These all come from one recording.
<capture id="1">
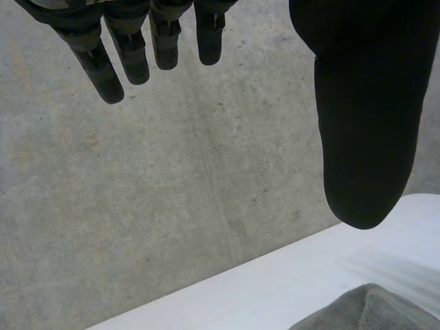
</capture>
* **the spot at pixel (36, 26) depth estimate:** 58.7 cm
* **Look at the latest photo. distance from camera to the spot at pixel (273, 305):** 53.3 cm
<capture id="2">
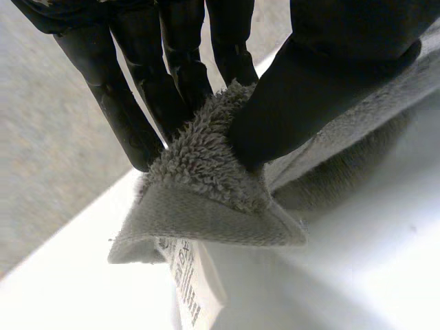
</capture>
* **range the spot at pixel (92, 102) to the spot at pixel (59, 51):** 11.6 cm
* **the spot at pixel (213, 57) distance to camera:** 74.0 cm
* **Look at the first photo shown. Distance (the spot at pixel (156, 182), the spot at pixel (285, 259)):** 37.9 cm
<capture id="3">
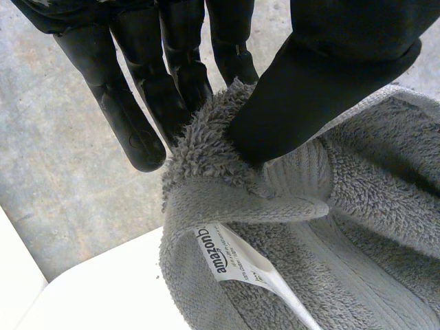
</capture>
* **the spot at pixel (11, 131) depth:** 51.1 cm
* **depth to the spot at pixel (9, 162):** 51.9 cm
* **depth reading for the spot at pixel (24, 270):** 50.4 cm
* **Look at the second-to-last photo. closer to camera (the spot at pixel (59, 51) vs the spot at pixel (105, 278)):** The spot at pixel (105, 278)
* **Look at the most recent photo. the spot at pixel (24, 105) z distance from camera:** 51.0 cm
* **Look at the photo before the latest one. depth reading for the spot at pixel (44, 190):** 58.9 cm
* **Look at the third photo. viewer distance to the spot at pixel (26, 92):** 50.8 cm
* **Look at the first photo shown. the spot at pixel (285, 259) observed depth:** 68.6 cm
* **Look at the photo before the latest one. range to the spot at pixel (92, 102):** 60.9 cm
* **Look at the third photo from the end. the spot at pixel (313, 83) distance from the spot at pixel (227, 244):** 52.6 cm
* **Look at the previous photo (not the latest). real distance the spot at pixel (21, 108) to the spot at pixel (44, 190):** 17.7 cm
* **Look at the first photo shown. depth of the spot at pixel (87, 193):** 61.7 cm
